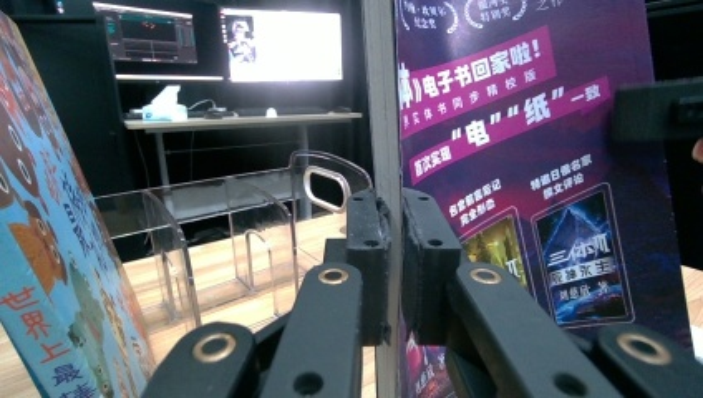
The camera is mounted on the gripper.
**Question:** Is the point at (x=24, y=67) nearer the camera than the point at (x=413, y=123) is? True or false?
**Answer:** False

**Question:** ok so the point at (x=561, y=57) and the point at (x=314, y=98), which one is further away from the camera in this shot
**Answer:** The point at (x=314, y=98)

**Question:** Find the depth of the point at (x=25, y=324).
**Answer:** Roughly 0.090 meters

